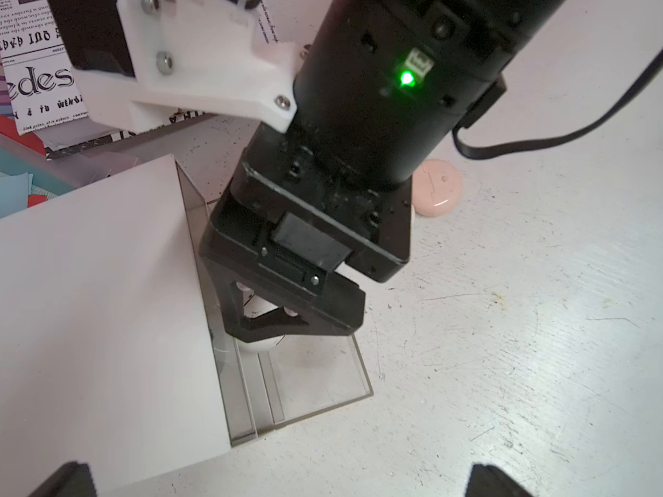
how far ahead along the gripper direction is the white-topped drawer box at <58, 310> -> It's 10.3 cm.
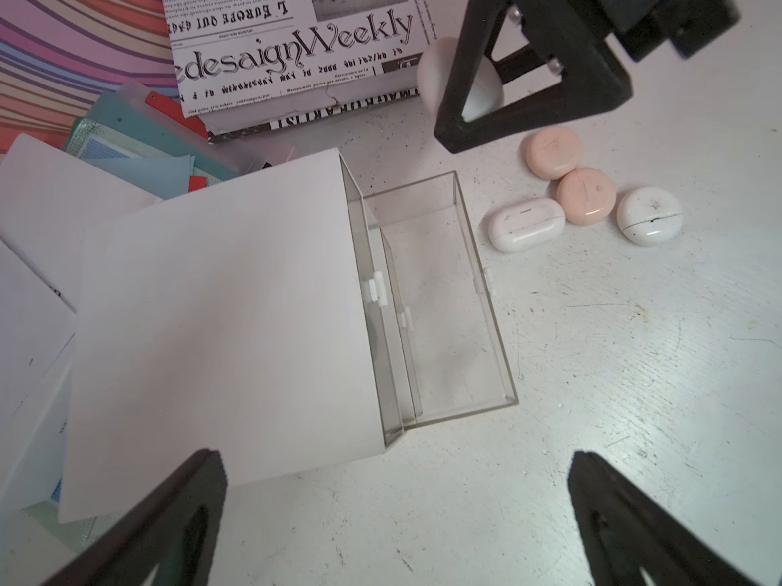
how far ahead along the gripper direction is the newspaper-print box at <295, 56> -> It's 31.7 cm.
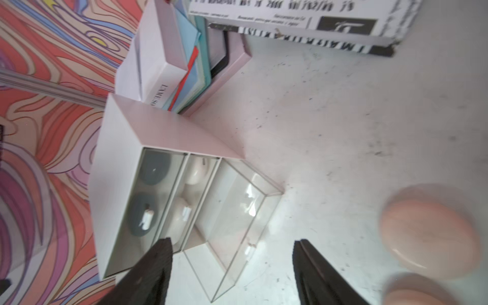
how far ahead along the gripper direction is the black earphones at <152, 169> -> It's 8.5 cm.
